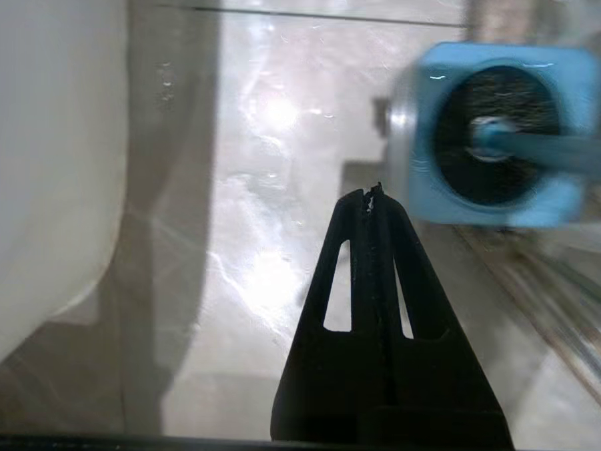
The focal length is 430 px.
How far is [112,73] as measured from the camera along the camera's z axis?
1.273 feet

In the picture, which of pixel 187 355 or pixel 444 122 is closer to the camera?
pixel 444 122

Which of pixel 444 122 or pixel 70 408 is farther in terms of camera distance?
pixel 70 408

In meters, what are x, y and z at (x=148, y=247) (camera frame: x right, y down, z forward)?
(-0.152, 0.022, 0.439)

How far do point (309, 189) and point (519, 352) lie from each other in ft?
0.934

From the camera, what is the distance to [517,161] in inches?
9.75

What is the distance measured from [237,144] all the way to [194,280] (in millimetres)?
145

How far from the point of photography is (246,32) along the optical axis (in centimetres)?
40.1

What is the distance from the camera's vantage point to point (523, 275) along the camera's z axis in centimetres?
38.1

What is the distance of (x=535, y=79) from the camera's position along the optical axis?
0.235 meters

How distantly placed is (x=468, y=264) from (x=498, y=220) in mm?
192

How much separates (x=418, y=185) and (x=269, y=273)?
0.224m

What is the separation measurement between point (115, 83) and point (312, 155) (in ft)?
0.619

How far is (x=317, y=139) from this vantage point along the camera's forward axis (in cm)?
41.1

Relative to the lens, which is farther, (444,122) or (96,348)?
(96,348)

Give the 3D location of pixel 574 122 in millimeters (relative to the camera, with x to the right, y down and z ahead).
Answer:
(157, -59, 235)

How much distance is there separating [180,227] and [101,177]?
8.4cm

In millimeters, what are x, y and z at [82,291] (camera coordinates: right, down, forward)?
(-215, 65, 436)

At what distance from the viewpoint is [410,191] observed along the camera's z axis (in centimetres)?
25.4

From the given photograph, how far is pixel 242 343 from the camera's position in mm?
456

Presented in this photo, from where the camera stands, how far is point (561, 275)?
1.298 ft
